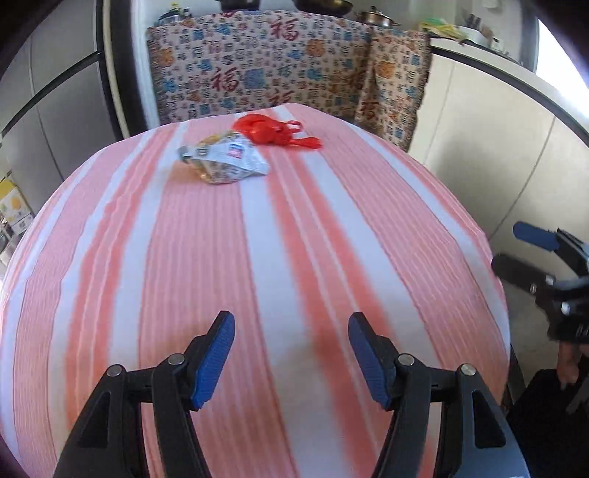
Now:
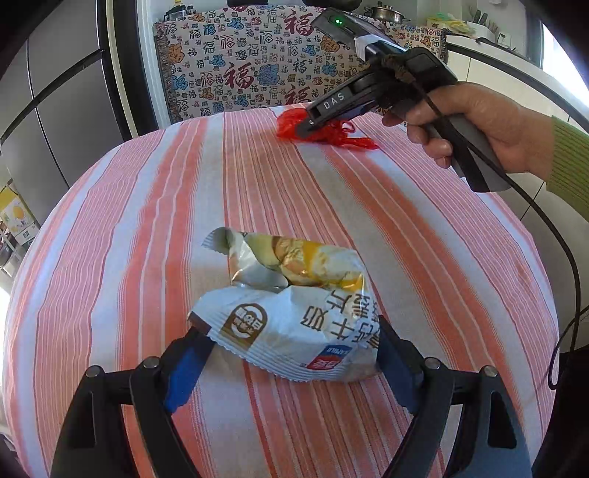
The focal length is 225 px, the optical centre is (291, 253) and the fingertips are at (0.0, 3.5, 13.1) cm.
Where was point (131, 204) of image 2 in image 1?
[102, 201]
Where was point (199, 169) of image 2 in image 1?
[156, 173]
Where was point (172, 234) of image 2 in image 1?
[122, 225]
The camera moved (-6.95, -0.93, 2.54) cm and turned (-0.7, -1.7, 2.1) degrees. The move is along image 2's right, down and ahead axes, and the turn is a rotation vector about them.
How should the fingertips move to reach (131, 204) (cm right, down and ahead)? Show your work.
Same point in image 1: (102, 201)
Lens distortion: too large to triangulate
Depth: about 17.6 cm
Right of the camera: about -15.6 cm
Down from the camera: about -4.8 cm
Offset = (right, down, depth) - fingertips = (-15.6, -4.8, 17.6) - (0.0, 3.5, 13.1) = (-15.6, -8.3, 4.5) cm
Between the fingers? no
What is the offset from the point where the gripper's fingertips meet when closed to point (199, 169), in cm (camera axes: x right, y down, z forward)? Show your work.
Same point in image 1: (156, 173)
Lens distortion: too large to triangulate
Depth: about 20.5 cm
Right of the camera: about -9.4 cm
Down from the camera: about -8.6 cm
Offset = (right, down, depth) - fingertips = (-9.4, -8.6, 20.5) - (0.0, 3.5, 13.1) = (-9.4, -12.1, 7.4) cm
Between the fingers? no
